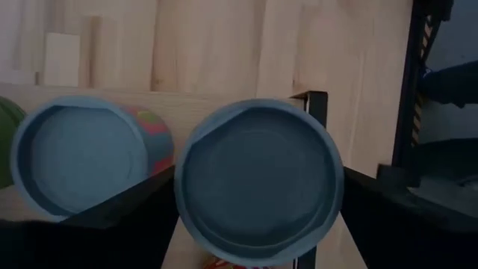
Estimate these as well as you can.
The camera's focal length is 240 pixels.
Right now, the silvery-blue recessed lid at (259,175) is 0.6 cm from the gripper tips.
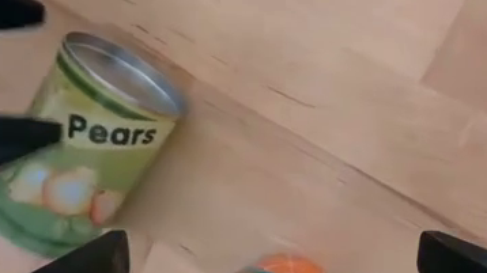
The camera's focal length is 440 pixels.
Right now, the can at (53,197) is 13.2 cm from the gripper tips.
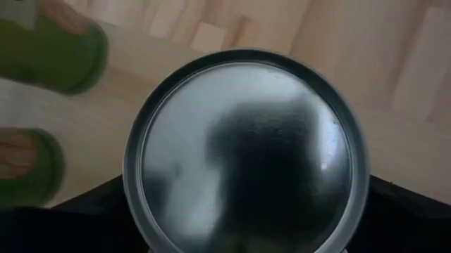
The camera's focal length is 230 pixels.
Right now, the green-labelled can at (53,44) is 13.6 cm from the gripper tips.
